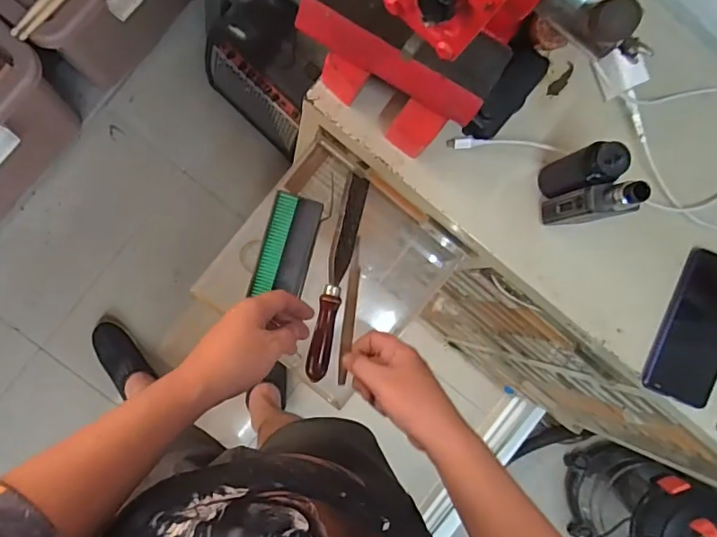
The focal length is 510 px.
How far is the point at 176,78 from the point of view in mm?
1331

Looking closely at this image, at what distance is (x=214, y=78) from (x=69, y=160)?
453 mm

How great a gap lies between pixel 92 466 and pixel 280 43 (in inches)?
37.88

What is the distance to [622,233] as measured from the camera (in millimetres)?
587

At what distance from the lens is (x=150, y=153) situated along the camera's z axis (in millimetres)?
1354

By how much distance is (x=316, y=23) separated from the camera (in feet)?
1.535

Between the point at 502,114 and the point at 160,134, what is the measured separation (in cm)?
106.6

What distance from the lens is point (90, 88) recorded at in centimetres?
129.7

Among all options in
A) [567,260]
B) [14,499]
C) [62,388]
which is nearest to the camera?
[14,499]

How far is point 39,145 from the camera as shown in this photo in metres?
1.265

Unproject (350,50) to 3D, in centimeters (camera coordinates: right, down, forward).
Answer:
(-0.9, -19.6, 47.7)

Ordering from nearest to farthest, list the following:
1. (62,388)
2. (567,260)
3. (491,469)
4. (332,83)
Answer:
1. (491,469)
2. (332,83)
3. (567,260)
4. (62,388)

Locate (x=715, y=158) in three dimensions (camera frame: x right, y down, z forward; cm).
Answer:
(39.6, -12.0, 61.4)

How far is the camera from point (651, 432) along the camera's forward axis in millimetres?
775

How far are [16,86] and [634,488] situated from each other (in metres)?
1.818

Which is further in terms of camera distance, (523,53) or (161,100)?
(161,100)

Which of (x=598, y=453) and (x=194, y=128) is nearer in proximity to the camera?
(x=194, y=128)

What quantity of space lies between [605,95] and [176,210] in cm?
109.2

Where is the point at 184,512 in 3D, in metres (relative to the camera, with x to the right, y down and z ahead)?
(-0.122, 0.171, 0.336)

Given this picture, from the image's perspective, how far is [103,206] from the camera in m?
1.333

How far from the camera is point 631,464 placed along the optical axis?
1.505 metres

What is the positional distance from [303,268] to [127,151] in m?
0.944

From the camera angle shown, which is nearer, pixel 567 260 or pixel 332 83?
pixel 332 83
